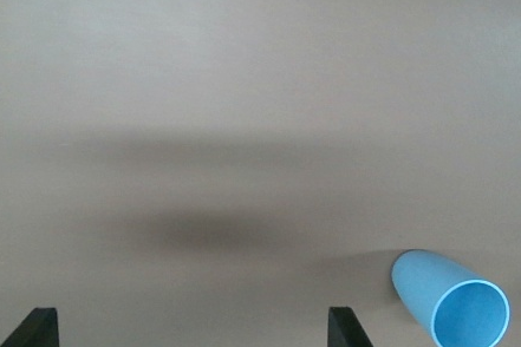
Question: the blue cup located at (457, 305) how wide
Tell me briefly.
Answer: Close to 68 mm.

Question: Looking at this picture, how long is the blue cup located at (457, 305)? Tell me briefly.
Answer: It comes to about 122 mm.

